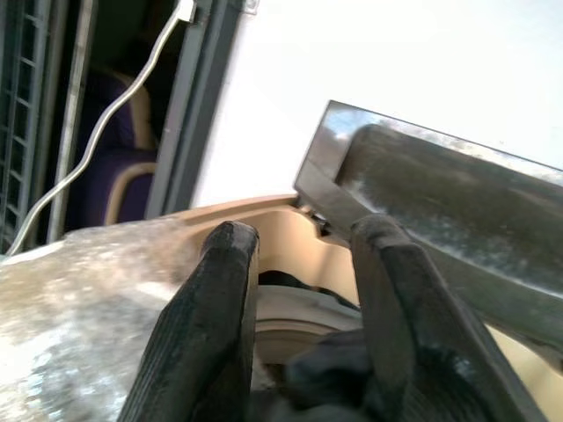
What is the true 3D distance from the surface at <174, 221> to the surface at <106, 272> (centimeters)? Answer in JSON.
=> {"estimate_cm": 8.0}
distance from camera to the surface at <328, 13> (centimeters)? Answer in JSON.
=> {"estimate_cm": 63.3}
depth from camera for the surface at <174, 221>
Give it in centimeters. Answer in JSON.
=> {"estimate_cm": 29.8}
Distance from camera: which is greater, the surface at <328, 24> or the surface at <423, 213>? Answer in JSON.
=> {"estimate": "surface at <328, 24>"}
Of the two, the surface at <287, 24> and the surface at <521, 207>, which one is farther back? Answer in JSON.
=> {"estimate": "surface at <287, 24>"}
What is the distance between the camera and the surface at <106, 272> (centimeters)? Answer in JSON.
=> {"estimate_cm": 22.7}
